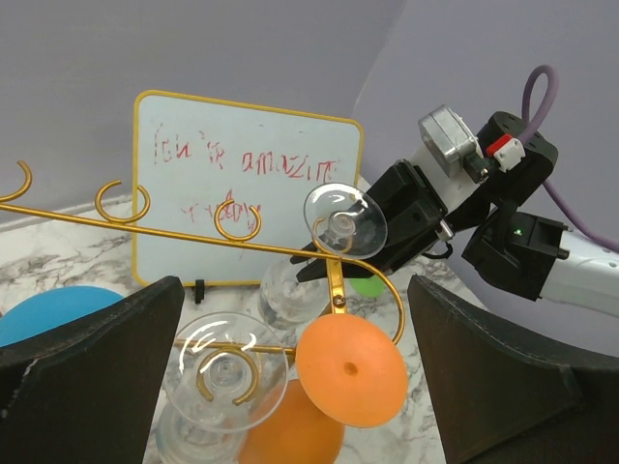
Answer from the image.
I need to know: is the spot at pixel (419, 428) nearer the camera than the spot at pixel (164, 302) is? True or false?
false

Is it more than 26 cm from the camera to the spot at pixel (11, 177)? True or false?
true

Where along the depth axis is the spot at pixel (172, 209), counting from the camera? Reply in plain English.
The z-distance from the camera to the spot at pixel (172, 209) is 55.0 cm.

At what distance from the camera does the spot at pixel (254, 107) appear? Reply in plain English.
In camera coordinates, the spot at pixel (254, 107) has a depth of 56.0 cm.

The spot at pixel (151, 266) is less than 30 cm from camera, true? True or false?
false

